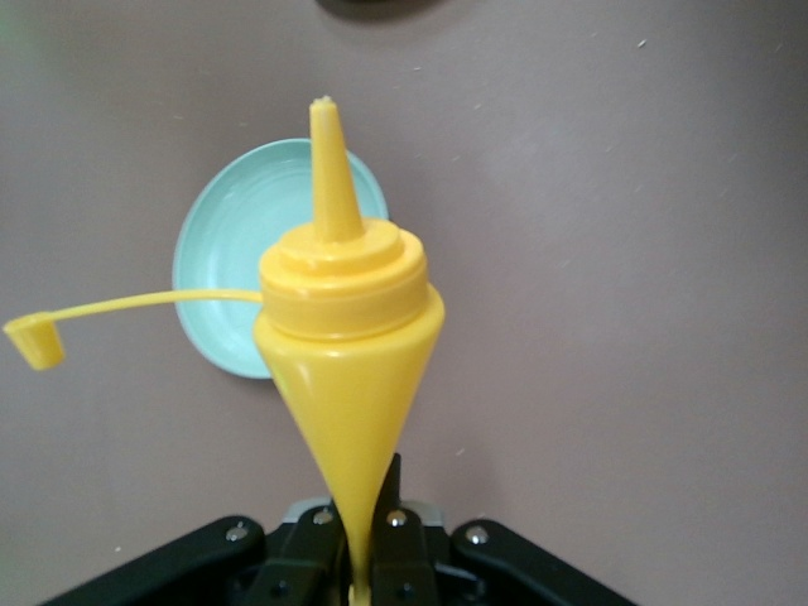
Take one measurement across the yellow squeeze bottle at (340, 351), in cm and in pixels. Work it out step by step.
Actual size ~ 3.9 cm
Edges: (254, 329), (421, 372)
Apparent size = sqrt((421 - 254)**2 + (372 - 329)**2) = 172 px
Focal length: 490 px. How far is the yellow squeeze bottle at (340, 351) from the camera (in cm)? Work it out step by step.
Distance = focal length * actual size / apparent size = 490 * 3.9 / 172 = 11.1 cm
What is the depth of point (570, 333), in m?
0.330
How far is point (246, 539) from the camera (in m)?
0.107
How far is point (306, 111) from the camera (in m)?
0.444
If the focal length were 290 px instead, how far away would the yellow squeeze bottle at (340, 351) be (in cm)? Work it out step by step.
Distance = focal length * actual size / apparent size = 290 * 3.9 / 172 = 6.6 cm
